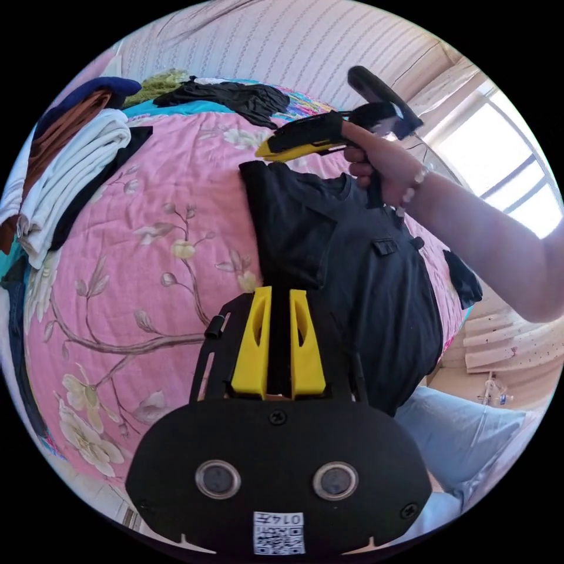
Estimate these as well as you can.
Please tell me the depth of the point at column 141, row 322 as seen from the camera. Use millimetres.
131 mm
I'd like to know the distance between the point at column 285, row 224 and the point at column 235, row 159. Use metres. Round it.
0.18 m
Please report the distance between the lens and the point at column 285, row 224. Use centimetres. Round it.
24 cm
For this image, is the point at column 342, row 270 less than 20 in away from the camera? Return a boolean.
True
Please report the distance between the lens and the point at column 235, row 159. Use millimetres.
252 mm
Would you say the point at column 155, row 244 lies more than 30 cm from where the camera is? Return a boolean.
False
